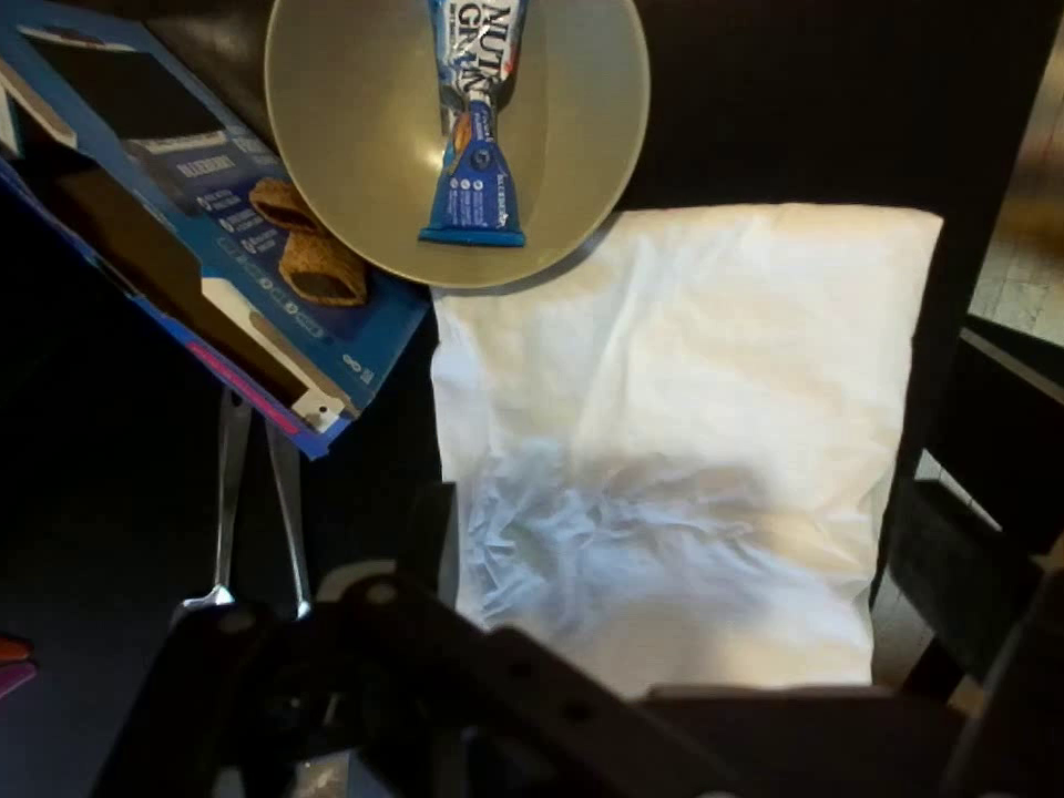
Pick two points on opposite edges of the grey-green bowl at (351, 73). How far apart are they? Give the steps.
True size ≈ 16.2 cm
Opposite edges: (277, 143), (641, 143)
Size in the image = 641 - 277 = 364 px
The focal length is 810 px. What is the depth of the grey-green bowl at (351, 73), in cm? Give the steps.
Depth = focal length * true size / size in the image = 810 * 16.2 / 364 = 36.0 cm
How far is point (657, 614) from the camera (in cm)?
48.2
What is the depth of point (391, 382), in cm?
45.9
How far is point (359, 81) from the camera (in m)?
0.382
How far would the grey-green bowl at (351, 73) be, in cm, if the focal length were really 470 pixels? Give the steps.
Depth = focal length * true size / size in the image = 470 * 16.2 / 364 = 20.9 cm
